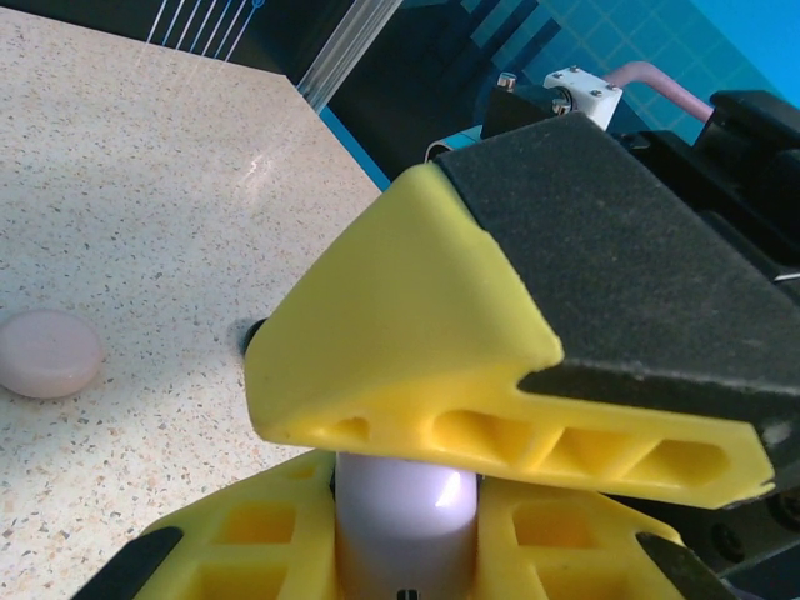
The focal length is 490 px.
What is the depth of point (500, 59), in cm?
64.1
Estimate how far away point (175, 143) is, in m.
0.446
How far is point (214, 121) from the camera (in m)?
0.512
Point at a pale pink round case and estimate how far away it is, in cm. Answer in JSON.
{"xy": [51, 354], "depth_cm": 24.3}
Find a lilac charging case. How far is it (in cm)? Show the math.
Pixel: (406, 525)
Edge pixels: (336, 526), (476, 531)
Apparent span = sqrt((476 - 336)^2 + (531 - 526)^2) = 140 px
Physical span: about 1.9 cm
Distance from the camera = focal length * physical span / apparent span = 490 * 1.9 / 140 = 6.7 cm
